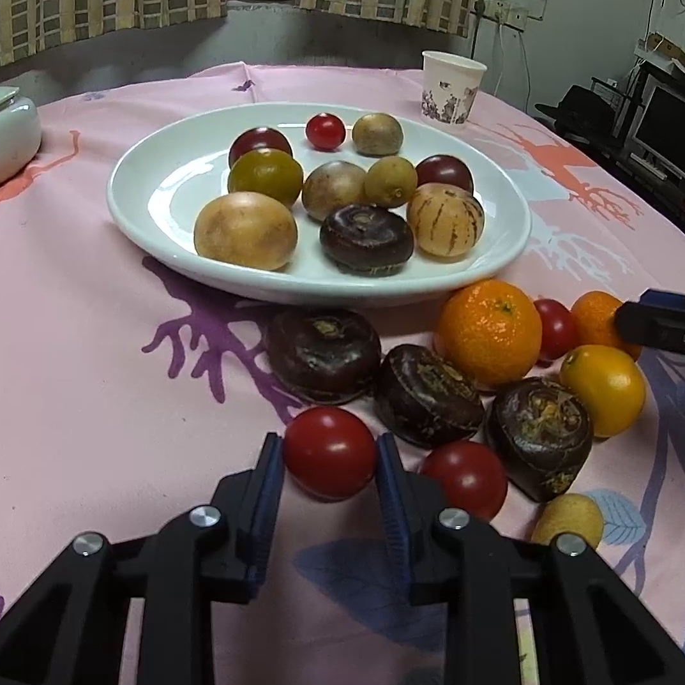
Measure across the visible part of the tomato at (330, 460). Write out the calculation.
Actual size ≈ 3.0 cm
Endpoints: (330, 406), (330, 502)
Size in the image = 502 − 406 = 96 px
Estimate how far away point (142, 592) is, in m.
0.063
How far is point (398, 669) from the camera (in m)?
0.086
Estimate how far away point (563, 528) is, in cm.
10.2
